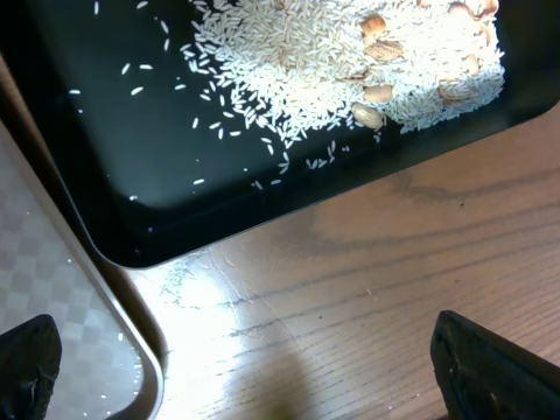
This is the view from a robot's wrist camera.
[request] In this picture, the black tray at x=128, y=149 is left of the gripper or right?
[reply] Left
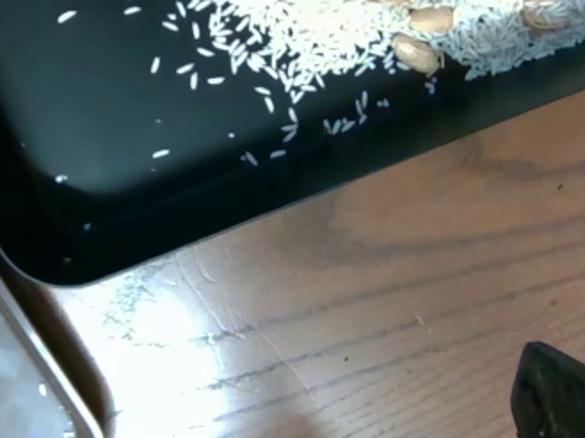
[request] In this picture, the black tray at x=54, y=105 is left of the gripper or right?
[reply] Left
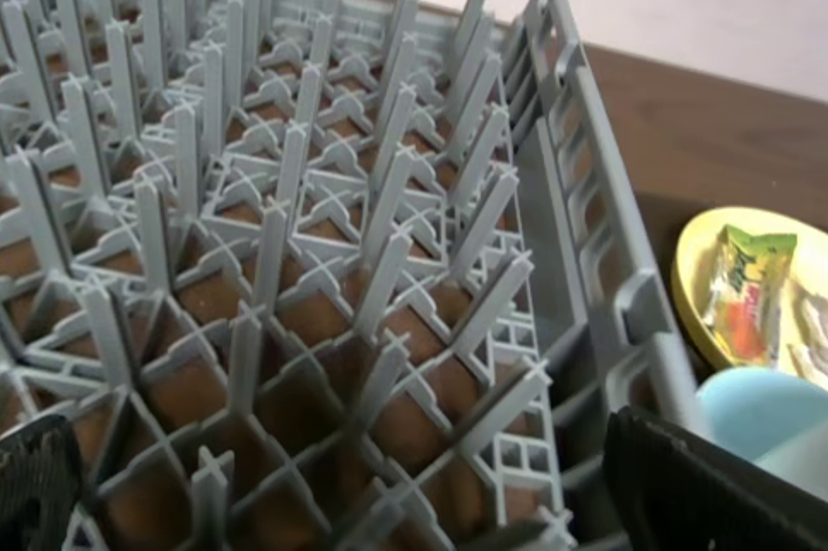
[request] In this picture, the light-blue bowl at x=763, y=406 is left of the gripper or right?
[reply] Right
